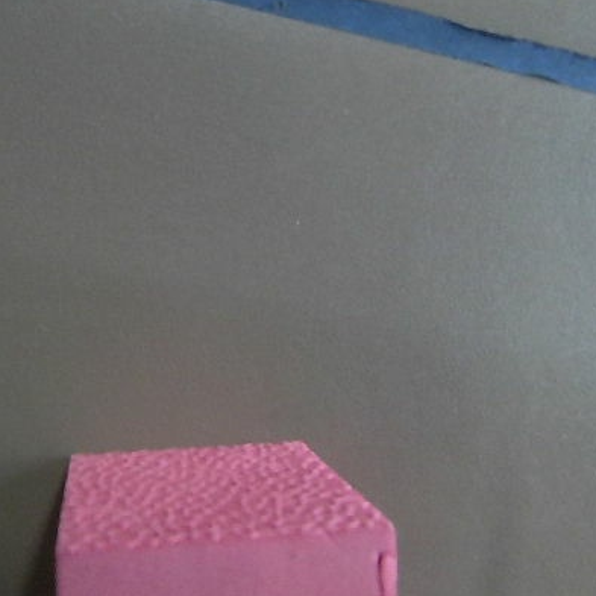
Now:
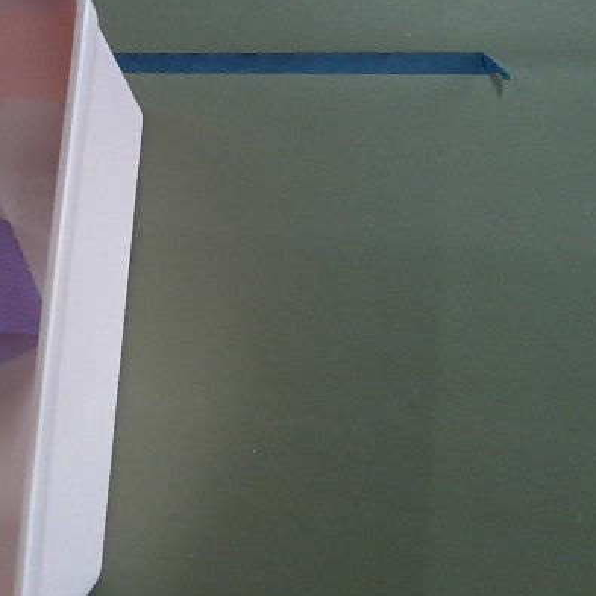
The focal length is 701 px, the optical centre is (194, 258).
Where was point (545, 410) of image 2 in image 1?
out of view
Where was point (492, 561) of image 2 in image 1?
out of view
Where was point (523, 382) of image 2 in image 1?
out of view
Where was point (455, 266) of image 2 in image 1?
out of view
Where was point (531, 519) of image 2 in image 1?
out of view
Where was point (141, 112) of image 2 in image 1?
out of view
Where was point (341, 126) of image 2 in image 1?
out of view
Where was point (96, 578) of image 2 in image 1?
out of view
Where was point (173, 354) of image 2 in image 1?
out of view
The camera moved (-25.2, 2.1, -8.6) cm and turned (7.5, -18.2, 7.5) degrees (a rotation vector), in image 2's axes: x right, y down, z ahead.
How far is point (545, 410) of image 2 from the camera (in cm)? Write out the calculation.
Same point in image 1: out of view, so can't triangulate
Depth by eye ≈ 28.7 cm
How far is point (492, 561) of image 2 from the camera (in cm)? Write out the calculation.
Same point in image 1: out of view, so can't triangulate
Depth by eye ≈ 28.4 cm
